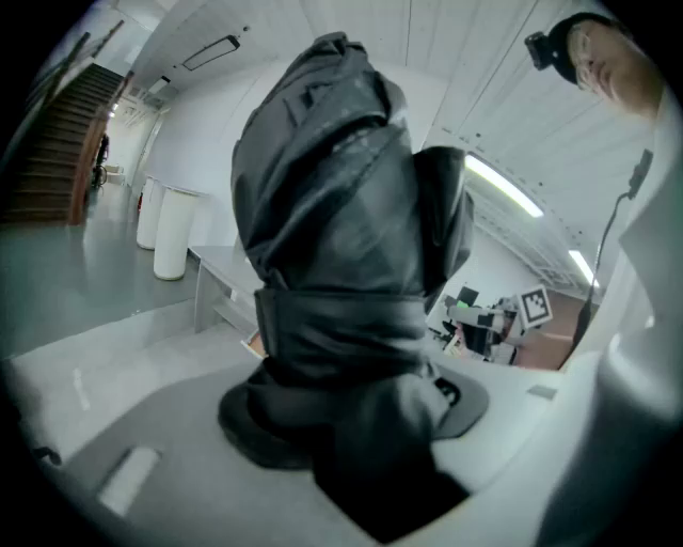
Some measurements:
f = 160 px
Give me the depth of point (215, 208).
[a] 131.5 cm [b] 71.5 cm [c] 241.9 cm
a

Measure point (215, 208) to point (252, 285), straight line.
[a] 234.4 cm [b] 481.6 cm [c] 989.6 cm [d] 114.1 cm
d

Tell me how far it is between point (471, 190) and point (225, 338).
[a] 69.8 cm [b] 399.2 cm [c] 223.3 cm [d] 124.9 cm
b

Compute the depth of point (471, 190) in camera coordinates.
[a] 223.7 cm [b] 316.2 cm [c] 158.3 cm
a

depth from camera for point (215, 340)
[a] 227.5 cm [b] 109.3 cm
b

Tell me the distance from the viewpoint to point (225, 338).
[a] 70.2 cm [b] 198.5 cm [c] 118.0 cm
c

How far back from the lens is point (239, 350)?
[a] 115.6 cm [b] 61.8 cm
a

